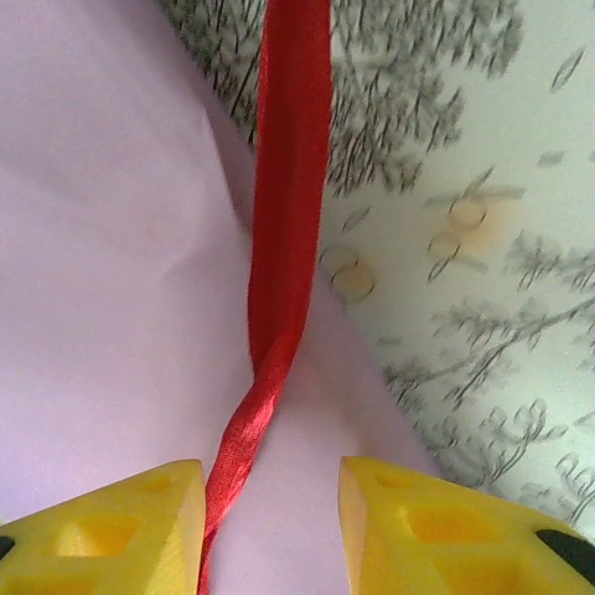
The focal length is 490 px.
Relative to my fingertips, how far to the side is the lilac paper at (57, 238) (meters)? Use a full sentence.
The lateral offset of the lilac paper from the gripper fingertips is 0.060 metres left.
How far off are the gripper fingertips from the red ribbon (meters)? Use a full sentence.
The separation between the fingertips and the red ribbon measures 0.075 metres.
Tell me how much farther the gripper must advance to line up with the lilac paper. Give it in meters. Use a full sentence.
For the fingertips to be even with the lilac paper, the arm must advance 0.063 metres.
How far vertically does the lilac paper sit from the gripper's forward line, in the gripper's own frame (meters)? Use a full sentence.
Measured in the wrist cam image, the lilac paper's vertical distance from the end effector's aim line is 0.029 metres up.
